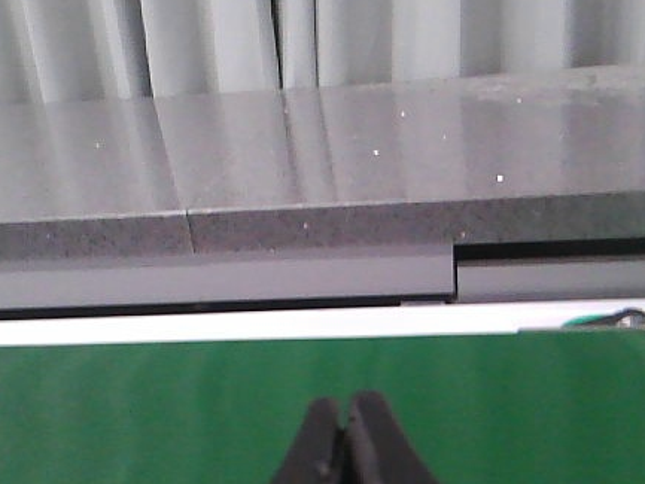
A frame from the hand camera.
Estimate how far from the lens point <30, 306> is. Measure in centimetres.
67.3
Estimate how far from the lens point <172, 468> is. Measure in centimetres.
33.9
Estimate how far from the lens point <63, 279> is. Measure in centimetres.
65.8
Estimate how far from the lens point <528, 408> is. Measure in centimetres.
35.4
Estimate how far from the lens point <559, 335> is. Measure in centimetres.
41.4
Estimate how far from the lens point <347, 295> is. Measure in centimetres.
63.8
